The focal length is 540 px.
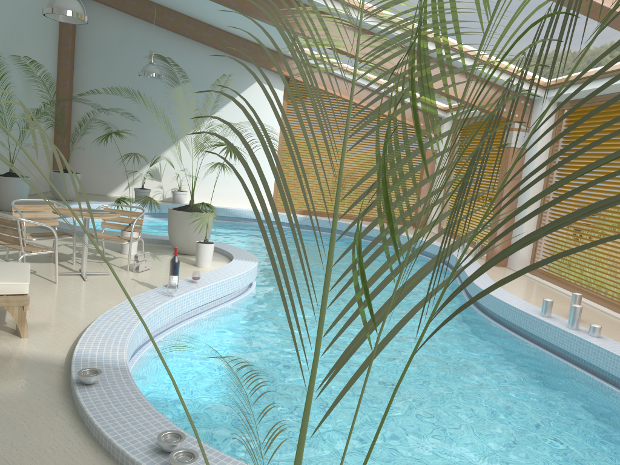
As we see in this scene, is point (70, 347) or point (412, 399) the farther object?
point (412, 399)

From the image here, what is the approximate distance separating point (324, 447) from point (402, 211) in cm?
330

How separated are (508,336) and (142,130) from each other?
11011 mm

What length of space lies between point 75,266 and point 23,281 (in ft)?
8.17

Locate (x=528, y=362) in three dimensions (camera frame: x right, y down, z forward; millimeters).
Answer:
(2281, 1357, 5611)

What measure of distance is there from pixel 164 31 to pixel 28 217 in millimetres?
9012

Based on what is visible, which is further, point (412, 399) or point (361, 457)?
point (412, 399)

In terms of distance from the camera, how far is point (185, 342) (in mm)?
5063

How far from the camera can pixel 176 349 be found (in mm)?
4873

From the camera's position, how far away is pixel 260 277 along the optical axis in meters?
8.05

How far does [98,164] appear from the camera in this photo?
14184 millimetres

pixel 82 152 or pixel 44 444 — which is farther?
pixel 82 152

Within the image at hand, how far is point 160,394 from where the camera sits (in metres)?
3.98

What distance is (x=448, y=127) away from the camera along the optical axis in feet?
46.6

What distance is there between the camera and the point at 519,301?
6867 mm

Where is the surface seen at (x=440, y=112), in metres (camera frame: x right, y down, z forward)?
(3.43, -3.16, 14.13)

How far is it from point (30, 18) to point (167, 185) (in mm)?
4906

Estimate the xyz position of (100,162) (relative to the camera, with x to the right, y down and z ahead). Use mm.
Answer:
(-5524, -1847, 14178)

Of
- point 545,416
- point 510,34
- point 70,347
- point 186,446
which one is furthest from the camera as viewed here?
point 510,34

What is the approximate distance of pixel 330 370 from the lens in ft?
2.89

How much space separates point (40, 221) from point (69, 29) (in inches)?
349

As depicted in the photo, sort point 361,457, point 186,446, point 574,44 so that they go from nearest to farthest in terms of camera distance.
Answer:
point 186,446 < point 361,457 < point 574,44

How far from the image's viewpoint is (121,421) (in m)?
2.89
